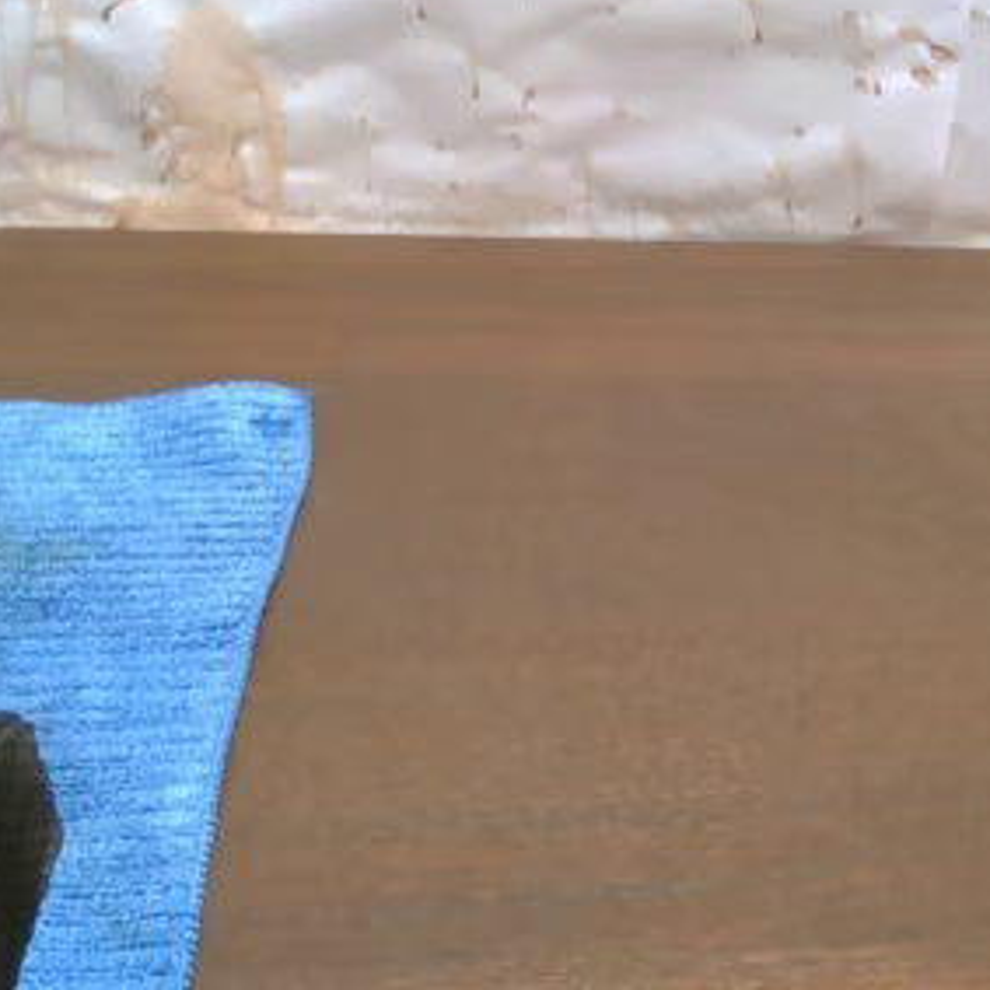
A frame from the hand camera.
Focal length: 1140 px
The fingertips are 174 millimeters off the table.
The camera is 253 millimeters above the table.
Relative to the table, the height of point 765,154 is 47 millimeters.
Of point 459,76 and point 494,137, point 459,76 is higher.
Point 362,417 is 0 millimeters above the table.
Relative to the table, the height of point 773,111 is 72 millimeters.
